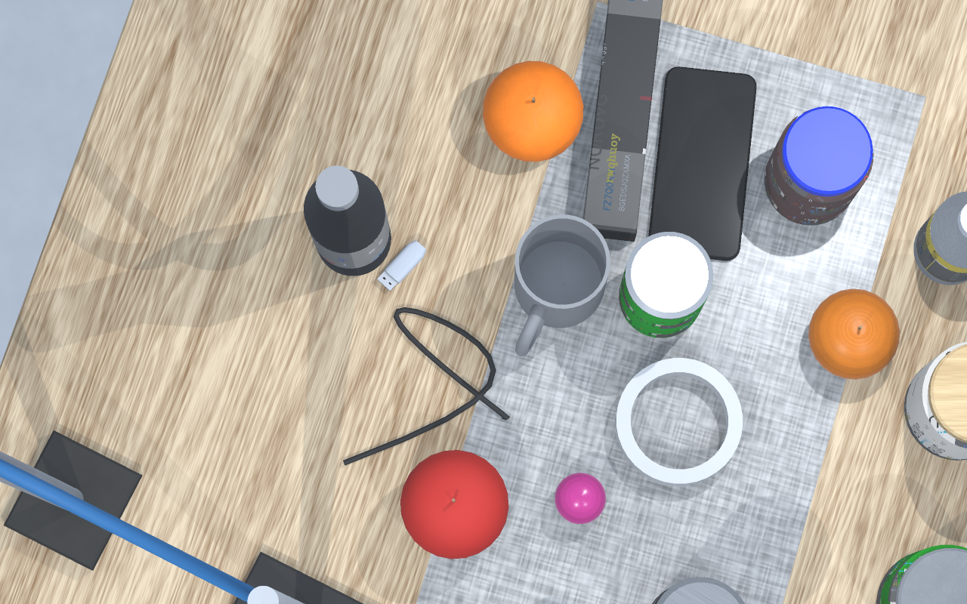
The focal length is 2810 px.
Q1. How far from the camera would you say the can at (x=665, y=284) is?
[1] 1.11 m [2] 3.95 m [3] 0.59 m [4] 2.10 m
A1. 4

Q2. Is the point at (x=842, y=183) nearer than 1 m to the camera or not?
[1] Yes [2] No
A2. 2

Q3. how far the can at (x=665, y=284) from the bottle at (x=347, y=221)
[1] 0.24 m [2] 0.47 m
A3. 1

Q4. Need to know if the point at (x=271, y=594) is further from the camera than the point at (x=838, y=153).
[1] No [2] Yes
A4. 1

Q5. need distance the point at (x=637, y=255) to the point at (x=349, y=79)
[1] 0.07 m [2] 0.15 m [3] 0.04 m [4] 0.30 m
A5. 4

Q6. is the bottle at (x=347, y=221) closer than 3 m to the camera
[1] No [2] Yes
A6. 2

